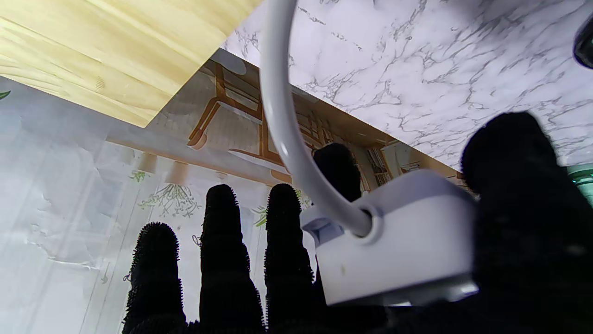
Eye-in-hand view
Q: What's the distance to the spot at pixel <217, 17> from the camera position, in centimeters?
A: 13.2 centimeters
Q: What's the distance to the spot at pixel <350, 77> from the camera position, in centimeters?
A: 43.6 centimeters
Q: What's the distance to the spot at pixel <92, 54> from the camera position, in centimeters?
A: 17.8 centimeters
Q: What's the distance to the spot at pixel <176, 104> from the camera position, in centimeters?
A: 55.8 centimeters
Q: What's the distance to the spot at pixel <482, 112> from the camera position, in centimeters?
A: 47.0 centimeters
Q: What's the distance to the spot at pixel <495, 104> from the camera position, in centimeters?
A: 44.1 centimeters
